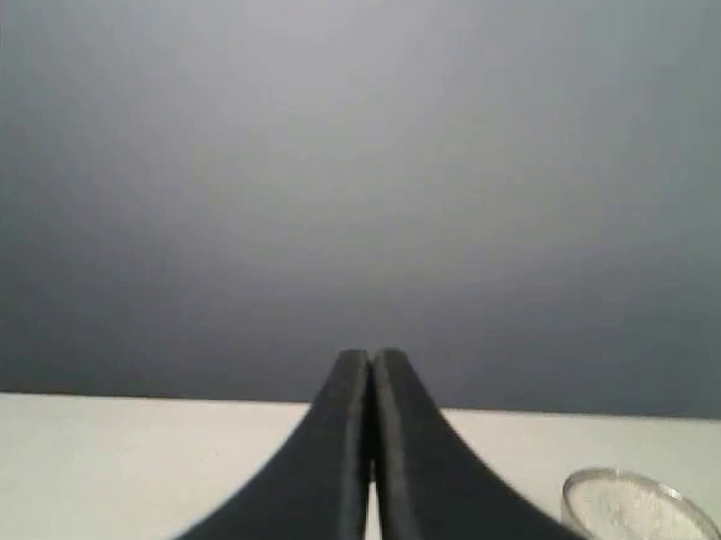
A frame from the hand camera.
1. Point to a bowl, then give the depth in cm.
(x=639, y=514), 60 cm
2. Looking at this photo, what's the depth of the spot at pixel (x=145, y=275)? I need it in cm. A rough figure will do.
approximately 96 cm
